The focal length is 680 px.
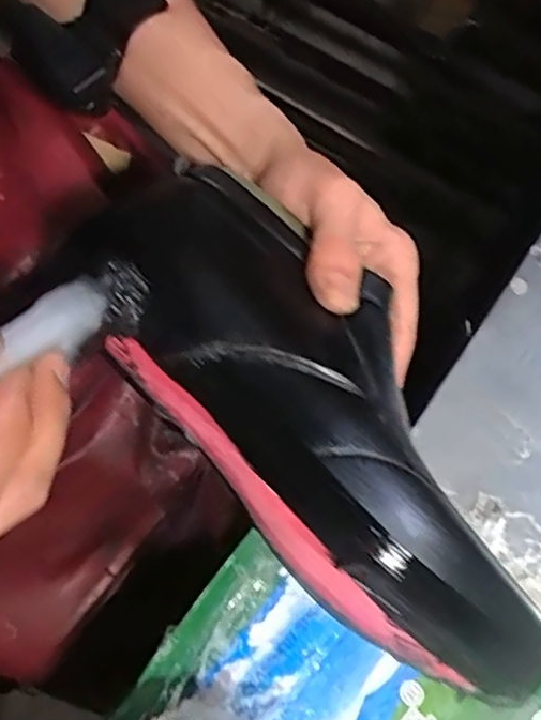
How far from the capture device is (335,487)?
253 millimetres

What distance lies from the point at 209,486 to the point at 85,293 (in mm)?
301

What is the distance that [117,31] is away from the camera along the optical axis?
0.408 m

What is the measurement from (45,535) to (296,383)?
34.1 centimetres

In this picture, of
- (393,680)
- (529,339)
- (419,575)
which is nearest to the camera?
(419,575)

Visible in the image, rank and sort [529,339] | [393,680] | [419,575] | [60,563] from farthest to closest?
[60,563]
[529,339]
[393,680]
[419,575]

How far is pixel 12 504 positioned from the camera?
0.217m

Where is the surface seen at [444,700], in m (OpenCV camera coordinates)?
(0.096, 0.188, 0.370)

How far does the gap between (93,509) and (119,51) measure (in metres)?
0.336

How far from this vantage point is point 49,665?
1.623 feet

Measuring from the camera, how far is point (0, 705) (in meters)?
1.074

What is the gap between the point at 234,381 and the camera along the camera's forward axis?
0.270m

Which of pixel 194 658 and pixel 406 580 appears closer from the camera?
pixel 406 580

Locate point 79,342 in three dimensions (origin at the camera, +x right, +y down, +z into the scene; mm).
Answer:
(-74, -7, 267)

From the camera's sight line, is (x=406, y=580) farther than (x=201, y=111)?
No

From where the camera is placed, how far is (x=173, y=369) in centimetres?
28.7

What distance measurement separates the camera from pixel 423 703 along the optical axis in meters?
0.370

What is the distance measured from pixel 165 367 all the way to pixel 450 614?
150 mm

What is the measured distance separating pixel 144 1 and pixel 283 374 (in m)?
0.274

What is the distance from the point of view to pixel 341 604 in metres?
0.297

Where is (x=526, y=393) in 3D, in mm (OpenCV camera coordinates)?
(165, 21, 432)

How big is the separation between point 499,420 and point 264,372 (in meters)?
0.221
